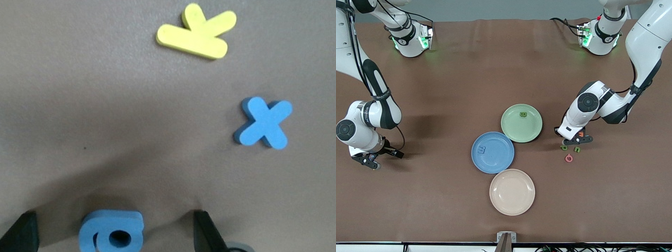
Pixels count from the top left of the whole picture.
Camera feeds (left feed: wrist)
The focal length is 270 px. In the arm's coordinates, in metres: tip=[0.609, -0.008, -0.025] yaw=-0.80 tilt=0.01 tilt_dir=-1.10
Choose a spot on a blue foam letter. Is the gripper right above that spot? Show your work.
Blue foam letter: pixel (111, 234)
Spot straight below the gripper: (115, 219)
Gap right in the image ≈ -0.001 m
Gap up in the image ≈ 0.001 m
Image right, in the arm's axes = (cos(yaw), sin(yaw)) = (cos(-0.80), sin(-0.80)) = (0.697, -0.717)
Image up, in the arm's axes = (-sin(yaw), cos(yaw)) = (0.717, 0.697)
Move = gap right × image right + gap up × image up = -0.001 × (0.697, -0.717) + 0.001 × (0.717, 0.697) = (0.000, 0.001) m
Goal = tip + move = (0.609, -0.008) + (0.000, 0.001) = (0.609, -0.007) m
Length of the move = √(0.000² + 0.001²) = 0.001 m
Lined up (within 0.02 m)? 0.001 < 0.02, so yes
